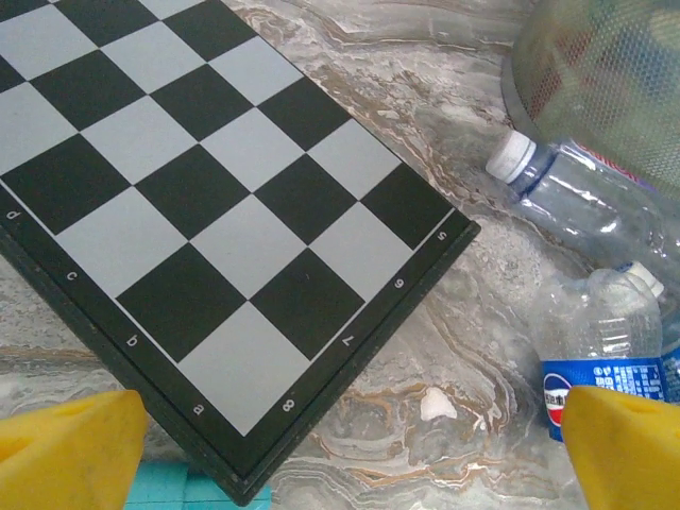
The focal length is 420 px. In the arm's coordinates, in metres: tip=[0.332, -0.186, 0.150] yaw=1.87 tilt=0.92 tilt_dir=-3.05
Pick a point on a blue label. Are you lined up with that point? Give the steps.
Blue label: at (635, 376)
Spot straight below the gripper: (295, 431)
Error right in the image ≈ 0.159 m
Error up in the image ≈ 0.025 m
Image right, in the arm's axes = (cos(yaw), sin(yaw)) = (cos(1.87), sin(1.87)) = (-0.295, 0.956)
Image up, in the arm's axes = (-sin(yaw), cos(yaw)) = (-0.956, -0.295)
Move = error right × image right + error up × image up = 0.159 × (-0.295, 0.956) + 0.025 × (-0.956, -0.295) = (-0.071, 0.145) m
Goal = tip + move = (0.332, -0.186) + (-0.071, 0.145) = (0.261, -0.041) m
Length of the move = √((-0.071)² + 0.145²) = 0.161 m
Lined up (within 0.02 m)? 0.161 ≥ 0.02, so no
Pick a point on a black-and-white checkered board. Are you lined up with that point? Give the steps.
Black-and-white checkered board: at (235, 222)
Spot straight below the gripper: (295, 431)
Error right in the image ≈ -0.034 m
Error up in the image ≈ 0.093 m
Image right, in the arm's axes = (cos(yaw), sin(yaw)) = (cos(1.87), sin(1.87)) = (-0.295, 0.956)
Image up, in the arm's axes = (-sin(yaw), cos(yaw)) = (-0.956, -0.295)
Move = error right × image right + error up × image up = -0.034 × (-0.295, 0.956) + 0.093 × (-0.956, -0.295) = (-0.079, -0.060) m
Goal = tip + move = (0.332, -0.186) + (-0.079, -0.060) = (0.253, -0.246) m
Length of the move = √((-0.079)² + (-0.060)²) = 0.099 m
Lined up (within 0.02 m)? 0.099 ≥ 0.02, so no
